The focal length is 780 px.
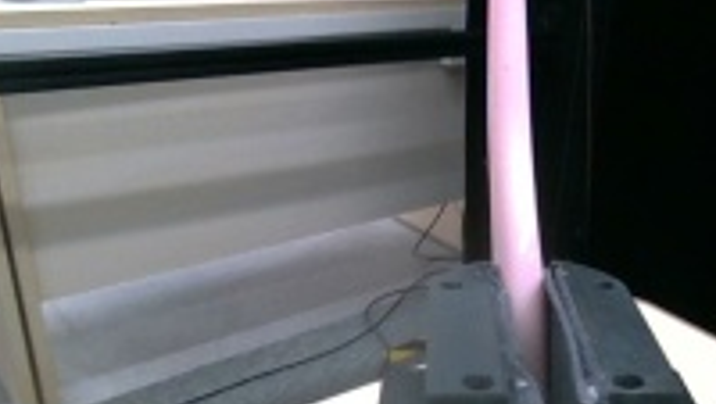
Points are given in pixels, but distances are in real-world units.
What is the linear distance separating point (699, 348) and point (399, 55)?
29.51 inches

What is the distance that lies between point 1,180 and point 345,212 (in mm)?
677

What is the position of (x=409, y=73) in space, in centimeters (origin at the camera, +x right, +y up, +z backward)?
(11.5, 27.2, -169.0)

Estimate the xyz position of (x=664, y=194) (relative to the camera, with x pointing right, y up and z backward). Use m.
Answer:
(0.509, 0.013, -1.251)

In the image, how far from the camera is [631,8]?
126.0cm

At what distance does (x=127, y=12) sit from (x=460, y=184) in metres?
0.867

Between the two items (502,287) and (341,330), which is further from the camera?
(341,330)

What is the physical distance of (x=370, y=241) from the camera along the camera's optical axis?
7.341ft

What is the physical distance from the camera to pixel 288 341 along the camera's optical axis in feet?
5.842

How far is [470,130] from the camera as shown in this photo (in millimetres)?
1321

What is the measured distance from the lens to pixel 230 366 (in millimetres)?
1685

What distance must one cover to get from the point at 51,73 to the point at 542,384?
91.6 centimetres

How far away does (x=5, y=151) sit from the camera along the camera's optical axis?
1297 mm

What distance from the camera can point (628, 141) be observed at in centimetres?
130.4

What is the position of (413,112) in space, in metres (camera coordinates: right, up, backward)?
(0.126, 0.194, -1.733)

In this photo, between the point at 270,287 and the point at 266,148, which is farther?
the point at 270,287

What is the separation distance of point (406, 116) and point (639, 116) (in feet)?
1.889

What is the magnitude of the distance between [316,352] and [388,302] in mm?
276

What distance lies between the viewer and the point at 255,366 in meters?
1.686

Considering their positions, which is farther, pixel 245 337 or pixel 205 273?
pixel 205 273

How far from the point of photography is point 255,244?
1621 millimetres

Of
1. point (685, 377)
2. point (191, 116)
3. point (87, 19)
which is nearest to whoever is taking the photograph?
point (685, 377)

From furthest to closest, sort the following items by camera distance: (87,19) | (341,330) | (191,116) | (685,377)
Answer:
(341,330) > (191,116) > (87,19) > (685,377)
